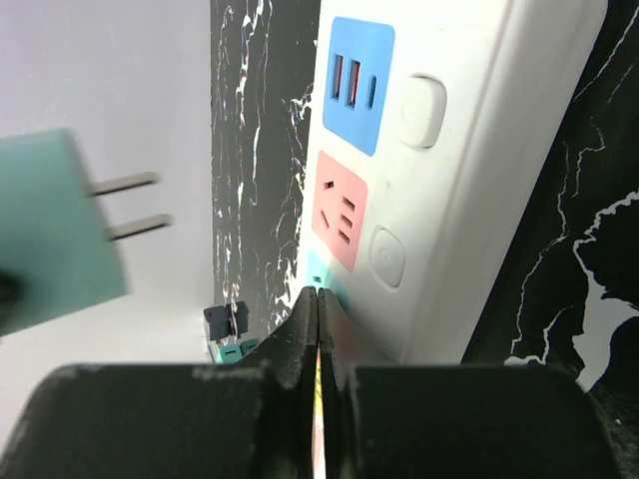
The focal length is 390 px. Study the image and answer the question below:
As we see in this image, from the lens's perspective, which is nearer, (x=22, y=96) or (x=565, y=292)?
(x=565, y=292)

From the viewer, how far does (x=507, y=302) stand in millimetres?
114

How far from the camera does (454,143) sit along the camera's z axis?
0.278 feet

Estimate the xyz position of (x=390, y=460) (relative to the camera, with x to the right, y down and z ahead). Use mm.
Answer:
(5, 16, 29)

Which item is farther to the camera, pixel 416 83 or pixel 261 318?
pixel 261 318

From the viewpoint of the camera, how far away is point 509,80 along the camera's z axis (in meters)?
0.08

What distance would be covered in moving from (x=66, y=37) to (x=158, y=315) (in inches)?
16.56

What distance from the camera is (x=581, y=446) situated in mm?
30

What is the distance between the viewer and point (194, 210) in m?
0.55

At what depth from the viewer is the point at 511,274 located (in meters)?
0.11

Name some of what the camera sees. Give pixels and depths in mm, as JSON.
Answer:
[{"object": "socket", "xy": [449, 170], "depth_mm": 87}]

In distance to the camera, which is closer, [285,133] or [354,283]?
[354,283]

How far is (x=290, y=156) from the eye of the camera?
0.796 ft

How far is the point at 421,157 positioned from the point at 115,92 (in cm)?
43.2

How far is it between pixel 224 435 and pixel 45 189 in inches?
2.93

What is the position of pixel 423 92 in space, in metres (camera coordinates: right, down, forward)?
(0.023, -0.034, 0.088)

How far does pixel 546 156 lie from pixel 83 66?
45.1cm

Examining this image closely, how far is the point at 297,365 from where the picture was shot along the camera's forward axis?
77 millimetres
